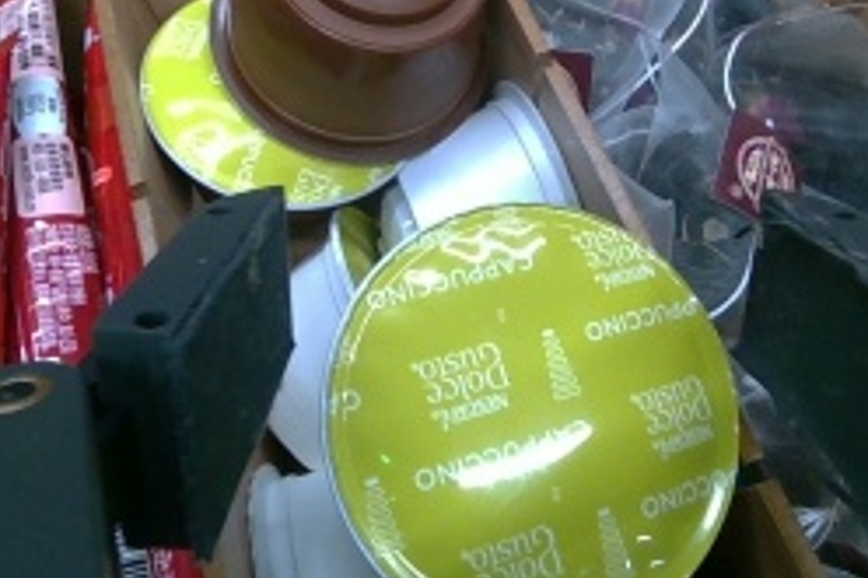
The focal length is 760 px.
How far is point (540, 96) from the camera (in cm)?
13.7
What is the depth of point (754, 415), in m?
0.110
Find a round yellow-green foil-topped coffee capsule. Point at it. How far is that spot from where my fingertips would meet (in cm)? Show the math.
Where the fingertips would meet: pixel (520, 254), depth ≈ 11.4 cm
Round yellow-green foil-topped coffee capsule: pixel (533, 404), depth ≈ 9.3 cm
Ahead = object depth - fingertip depth = 9.3 - 11.4 = -2.1 cm
Right of the fingertips ≈ 0.0 cm
Down from the fingertips ≈ 1.7 cm
Straight-line distance = √(ahead² + right² + down²) = √((-2.1)² + 0.0² + 1.7²) = 2.7 cm
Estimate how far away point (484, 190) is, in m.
0.136
